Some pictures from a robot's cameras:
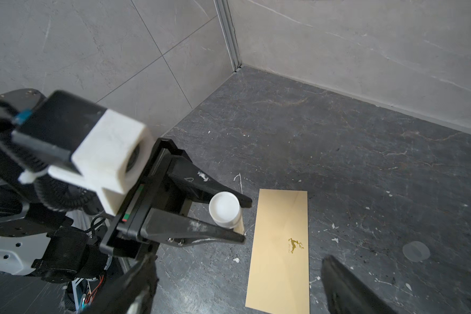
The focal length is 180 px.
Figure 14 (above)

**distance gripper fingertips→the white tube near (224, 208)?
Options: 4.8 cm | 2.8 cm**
4.8 cm

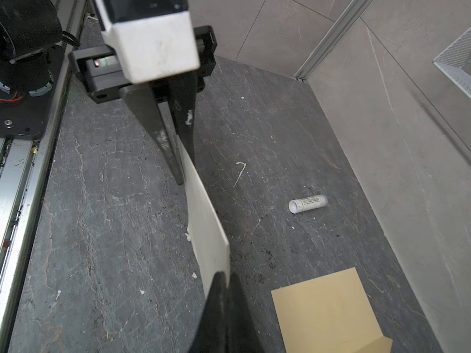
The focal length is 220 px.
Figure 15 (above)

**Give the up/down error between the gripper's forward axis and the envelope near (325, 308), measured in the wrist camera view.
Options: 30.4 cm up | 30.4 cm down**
30.4 cm down

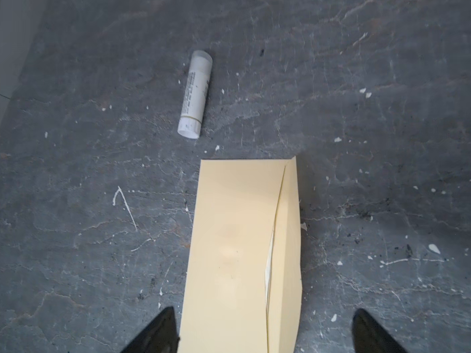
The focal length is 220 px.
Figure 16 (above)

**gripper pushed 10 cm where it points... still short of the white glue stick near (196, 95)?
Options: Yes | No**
Yes

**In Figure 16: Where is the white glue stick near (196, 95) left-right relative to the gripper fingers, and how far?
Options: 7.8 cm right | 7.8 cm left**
7.8 cm left

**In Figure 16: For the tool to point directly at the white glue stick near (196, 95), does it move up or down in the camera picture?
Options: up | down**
up

